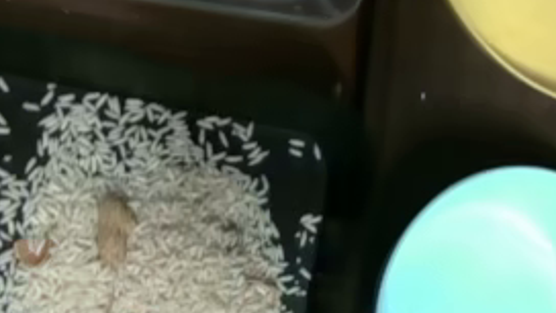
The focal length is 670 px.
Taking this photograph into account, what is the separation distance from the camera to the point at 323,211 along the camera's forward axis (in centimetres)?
28.4

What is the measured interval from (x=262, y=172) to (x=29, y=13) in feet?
0.36

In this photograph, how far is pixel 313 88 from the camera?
0.29 meters

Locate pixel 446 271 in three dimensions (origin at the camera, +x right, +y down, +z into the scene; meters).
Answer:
(0.073, 0.050, 0.282)

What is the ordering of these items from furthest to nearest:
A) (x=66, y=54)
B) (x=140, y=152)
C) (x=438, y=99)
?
(x=438, y=99)
(x=140, y=152)
(x=66, y=54)

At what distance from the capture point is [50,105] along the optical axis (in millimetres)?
271

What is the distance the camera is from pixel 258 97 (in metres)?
0.26

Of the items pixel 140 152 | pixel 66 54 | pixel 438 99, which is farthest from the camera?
pixel 438 99

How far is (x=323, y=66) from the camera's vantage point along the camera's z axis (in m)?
0.29

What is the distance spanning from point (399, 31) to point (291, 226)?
99 millimetres

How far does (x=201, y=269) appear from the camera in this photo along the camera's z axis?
0.27 m

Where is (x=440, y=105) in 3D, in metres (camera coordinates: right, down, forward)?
(0.074, -0.023, 0.294)

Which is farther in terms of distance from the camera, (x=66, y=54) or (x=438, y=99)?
(x=438, y=99)

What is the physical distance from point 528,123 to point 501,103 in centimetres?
1.6

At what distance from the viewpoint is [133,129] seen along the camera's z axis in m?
0.28

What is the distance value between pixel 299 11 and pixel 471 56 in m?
0.08

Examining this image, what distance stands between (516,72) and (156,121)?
156mm

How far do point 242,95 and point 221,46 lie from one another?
1.28 inches

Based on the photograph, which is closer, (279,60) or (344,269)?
(344,269)

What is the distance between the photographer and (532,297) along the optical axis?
11.22 inches

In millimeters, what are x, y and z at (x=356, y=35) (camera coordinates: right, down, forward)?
(36, -53, 292)

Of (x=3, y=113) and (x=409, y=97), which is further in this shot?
(x=409, y=97)

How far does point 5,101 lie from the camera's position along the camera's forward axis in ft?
0.88
